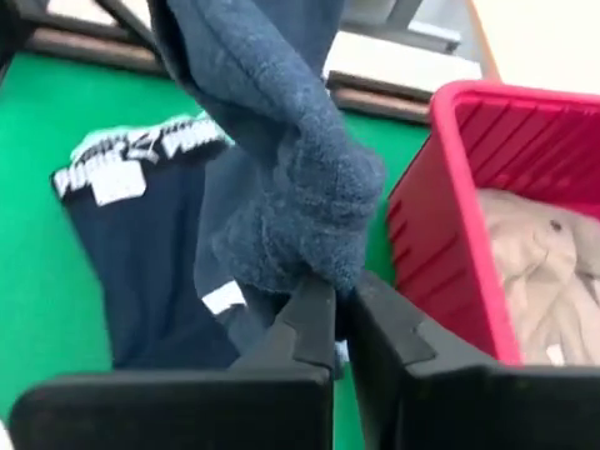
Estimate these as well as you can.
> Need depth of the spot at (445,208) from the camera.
Approximately 40.1 centimetres.
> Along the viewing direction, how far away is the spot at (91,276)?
Somewhere near 44.6 centimetres.
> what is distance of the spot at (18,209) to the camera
Depth: 45.9 centimetres.
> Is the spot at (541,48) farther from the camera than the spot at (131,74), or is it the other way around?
That would be the spot at (541,48).
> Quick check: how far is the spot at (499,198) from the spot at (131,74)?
Just about 54.7 centimetres.
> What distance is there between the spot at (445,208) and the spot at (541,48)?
I get 64.5 centimetres.
